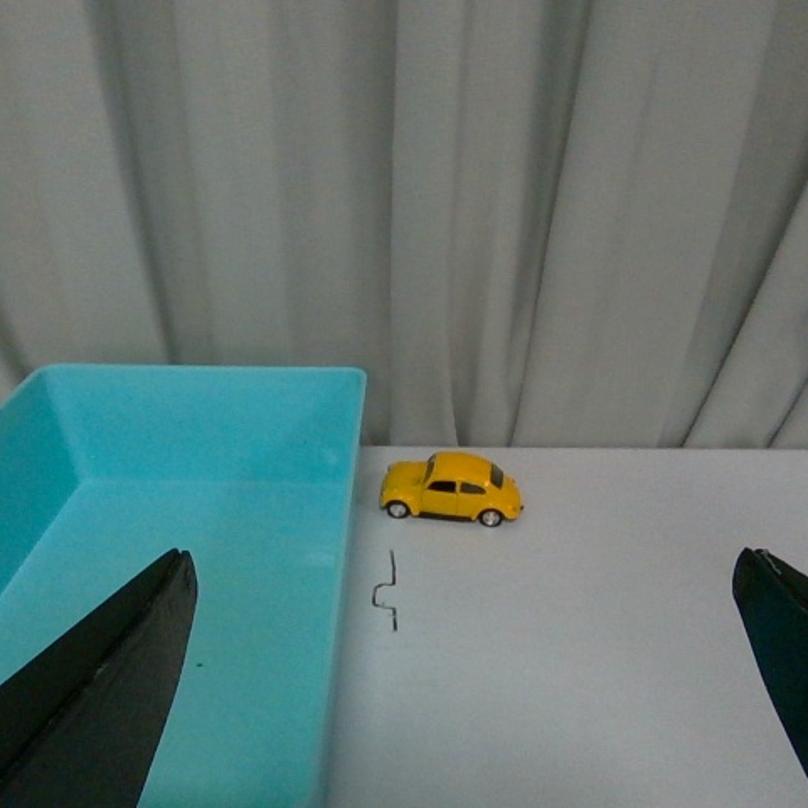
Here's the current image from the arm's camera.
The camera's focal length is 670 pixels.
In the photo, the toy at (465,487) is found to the right of the gripper.
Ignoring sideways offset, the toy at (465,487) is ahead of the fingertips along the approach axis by three hundred eighteen millimetres.
